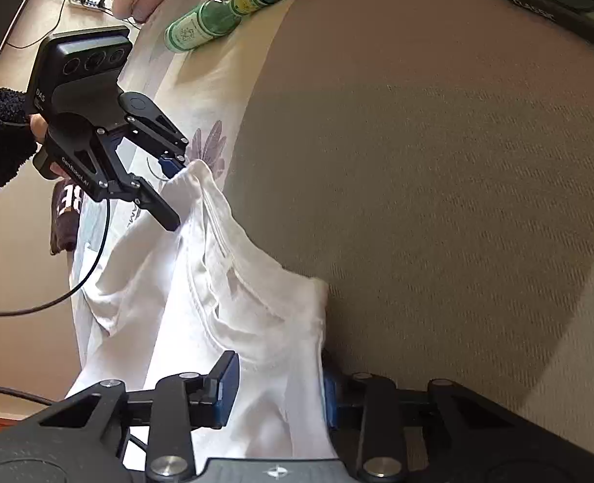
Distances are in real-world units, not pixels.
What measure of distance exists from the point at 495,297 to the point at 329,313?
73mm

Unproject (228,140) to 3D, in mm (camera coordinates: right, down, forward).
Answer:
(-53, -80, 275)

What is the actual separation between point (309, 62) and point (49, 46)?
0.20 meters

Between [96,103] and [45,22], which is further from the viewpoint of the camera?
[45,22]

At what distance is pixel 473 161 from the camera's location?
0.12 m

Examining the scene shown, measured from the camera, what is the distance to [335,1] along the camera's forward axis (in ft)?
0.68

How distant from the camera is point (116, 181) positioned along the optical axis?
24.8 centimetres

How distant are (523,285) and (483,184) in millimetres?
39

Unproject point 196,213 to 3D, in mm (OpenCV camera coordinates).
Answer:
(-76, -22, 269)

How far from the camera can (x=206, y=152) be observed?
1.004ft

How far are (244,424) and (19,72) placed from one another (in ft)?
6.74

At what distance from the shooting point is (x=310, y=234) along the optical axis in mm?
178

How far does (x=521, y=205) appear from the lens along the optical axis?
0.10m

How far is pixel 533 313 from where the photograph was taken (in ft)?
0.31

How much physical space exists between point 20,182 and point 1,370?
115.9 cm

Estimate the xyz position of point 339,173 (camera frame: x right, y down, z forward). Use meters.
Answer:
(0.020, -0.033, 0.173)

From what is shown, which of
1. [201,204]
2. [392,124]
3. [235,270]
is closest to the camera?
[392,124]

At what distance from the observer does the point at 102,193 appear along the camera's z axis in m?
0.24

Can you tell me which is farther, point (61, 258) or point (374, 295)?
point (61, 258)

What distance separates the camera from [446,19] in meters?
0.14

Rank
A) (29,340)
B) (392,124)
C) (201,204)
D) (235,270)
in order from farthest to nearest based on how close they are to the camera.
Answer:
(29,340)
(201,204)
(235,270)
(392,124)

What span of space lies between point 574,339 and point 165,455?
0.363ft

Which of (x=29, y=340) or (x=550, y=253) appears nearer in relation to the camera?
(x=550, y=253)
